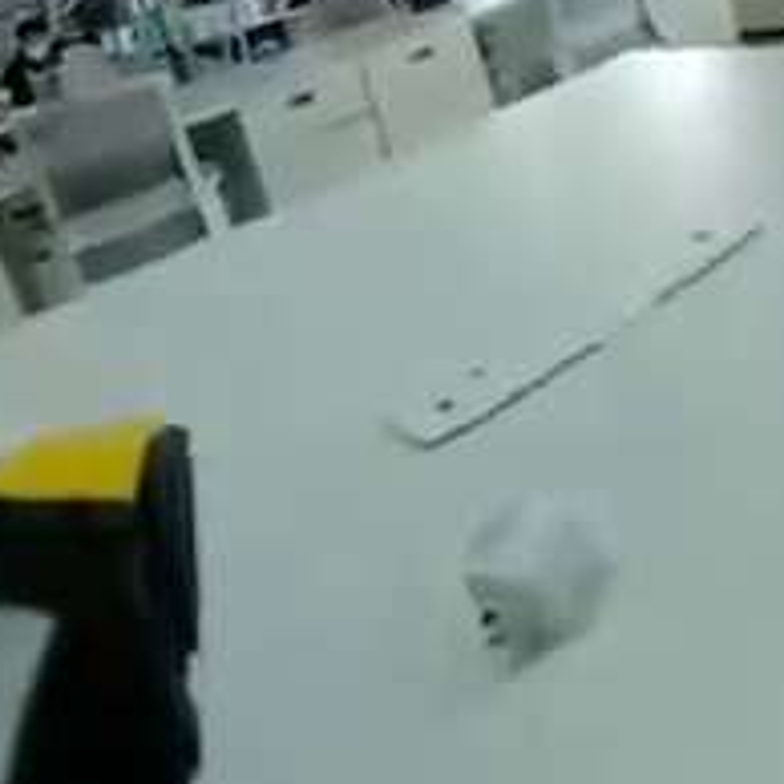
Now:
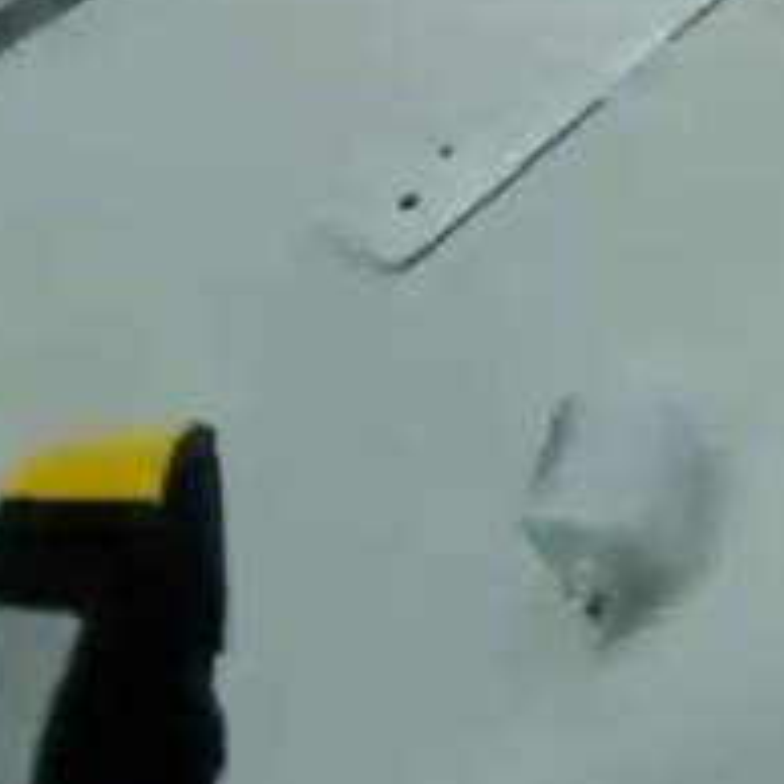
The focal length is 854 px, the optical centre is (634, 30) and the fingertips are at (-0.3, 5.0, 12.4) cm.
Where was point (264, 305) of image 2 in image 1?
[327, 463]
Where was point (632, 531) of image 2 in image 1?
[531, 587]
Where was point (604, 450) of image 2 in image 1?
[523, 536]
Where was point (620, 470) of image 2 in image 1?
[530, 550]
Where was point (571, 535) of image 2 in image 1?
[488, 585]
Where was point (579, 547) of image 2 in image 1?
[492, 593]
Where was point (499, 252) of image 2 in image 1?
[501, 439]
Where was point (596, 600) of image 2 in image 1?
[500, 634]
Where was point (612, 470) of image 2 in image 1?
[525, 549]
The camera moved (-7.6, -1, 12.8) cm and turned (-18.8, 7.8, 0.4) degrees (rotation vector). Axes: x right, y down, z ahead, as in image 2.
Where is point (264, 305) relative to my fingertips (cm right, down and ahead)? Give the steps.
Same point in image 1: (327, 463)
Lens distortion: too large to triangulate
Depth ≈ 31.1 cm
Right of the camera ≈ -15.0 cm
Down from the camera ≈ 11.2 cm
From the fingertips = (right, down, depth) - fingertips = (-15.0, 11.2, 31.1) - (-0.3, 5.0, 12.4) = (-14.7, 6.2, 18.7) cm
If I closed now, would that point be between the fingertips? no
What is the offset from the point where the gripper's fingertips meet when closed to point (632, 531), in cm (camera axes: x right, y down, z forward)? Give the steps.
Same point in image 1: (531, 587)
Lens distortion: too large to triangulate
Depth ≈ 17.7 cm
Right of the camera ≈ 0.0 cm
Down from the camera ≈ 11.9 cm
From the fingertips = (right, down, depth) - fingertips = (0.0, 11.9, 17.7) - (-0.3, 5.0, 12.4) = (0.3, 6.9, 5.3) cm
If I closed now, would that point be between the fingertips? no
